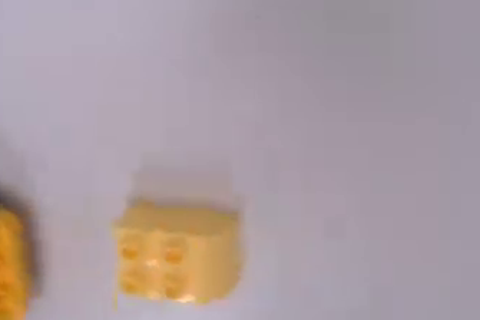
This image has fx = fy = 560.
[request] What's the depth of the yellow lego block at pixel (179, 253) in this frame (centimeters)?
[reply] roughly 21.2 cm
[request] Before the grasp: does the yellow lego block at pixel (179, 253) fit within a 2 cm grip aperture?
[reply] no
